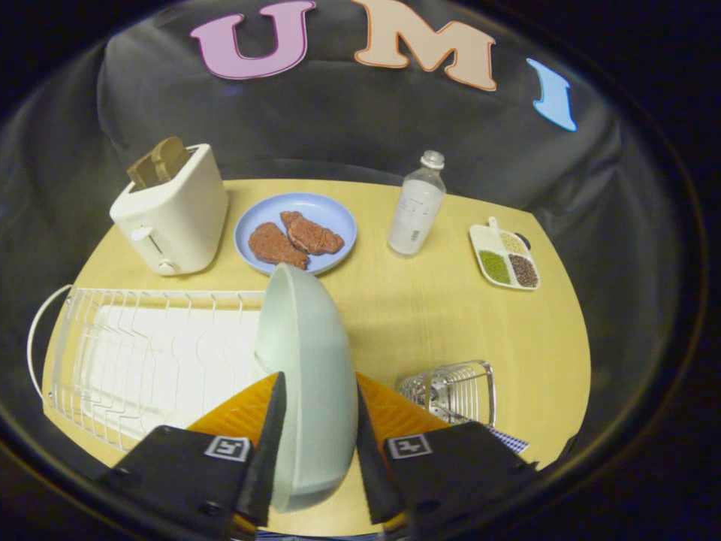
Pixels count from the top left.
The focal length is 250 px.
How far would I have to move to get from the surface at (381, 331) to the surface at (421, 270) in a straight line? (Unit: centimetres) A rough figure will do. Answer in a sentence.
=> Going straight from the surface at (381, 331) to the surface at (421, 270) covers 14 cm.
What's the camera's distance to the surface at (421, 270)? (Unit: centimetres) A rough figure will do. Answer in a sentence.
=> From the look of it, the surface at (421, 270) is 38 cm from the camera.
closer to camera: the surface at (404, 427) or the surface at (384, 132)? Answer in a sentence.
=> Between the surface at (404, 427) and the surface at (384, 132), the one more in the foreground is the surface at (404, 427).
Check which of the surface at (450, 388) and the surface at (119, 247) is farther from the camera. Answer in a sentence.
=> Depth comparison of the surface at (450, 388) and the surface at (119, 247): the farther is the surface at (119, 247).
Estimate how far from the lens the surface at (521, 217) is. (Unit: centimetres) A rough figure will do. Answer in a sentence.
=> In camera coordinates, the surface at (521, 217) has a depth of 57 cm.
what depth is the surface at (381, 331) at
(Unit: centimetres) A rough figure will do. Answer in a sentence.
=> Along the camera's viewing axis, the surface at (381, 331) is 31 cm out.
